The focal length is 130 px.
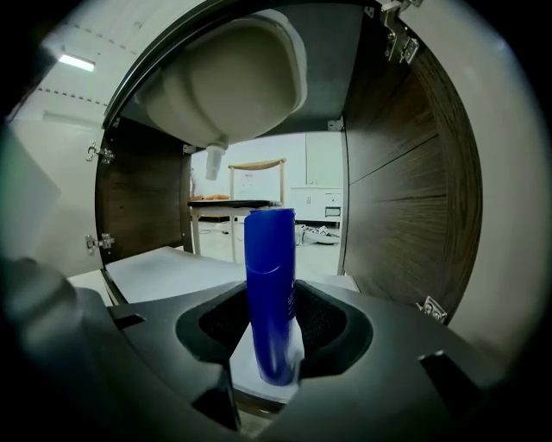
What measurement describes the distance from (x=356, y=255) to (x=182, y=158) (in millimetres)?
802

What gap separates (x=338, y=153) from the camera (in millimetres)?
2576

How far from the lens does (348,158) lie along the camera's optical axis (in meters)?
0.364

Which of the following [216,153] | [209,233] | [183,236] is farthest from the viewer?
[209,233]

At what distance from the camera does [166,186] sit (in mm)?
462

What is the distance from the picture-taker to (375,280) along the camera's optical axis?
0.579 ft

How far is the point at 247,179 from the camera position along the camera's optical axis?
112.69 inches

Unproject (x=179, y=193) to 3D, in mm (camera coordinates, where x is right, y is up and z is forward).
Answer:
(-463, 115, 531)

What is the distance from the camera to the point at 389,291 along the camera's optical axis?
0.428 ft

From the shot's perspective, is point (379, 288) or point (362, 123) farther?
point (362, 123)

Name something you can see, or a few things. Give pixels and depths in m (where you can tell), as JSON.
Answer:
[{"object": "dark cabinet wall", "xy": [405, 198]}, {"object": "tall blue bottle", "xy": [270, 290], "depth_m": 0.081}]

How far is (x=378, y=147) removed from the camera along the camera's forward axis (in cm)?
16.9

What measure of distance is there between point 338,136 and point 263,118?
10.260ft

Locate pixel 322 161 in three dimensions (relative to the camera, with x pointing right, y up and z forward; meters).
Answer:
(1.021, 1.278, 2.691)

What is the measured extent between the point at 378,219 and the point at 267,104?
342 mm

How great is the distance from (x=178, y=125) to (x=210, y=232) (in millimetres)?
1760

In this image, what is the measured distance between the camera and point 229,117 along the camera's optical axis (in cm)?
25.1

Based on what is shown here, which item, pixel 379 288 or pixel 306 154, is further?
pixel 306 154
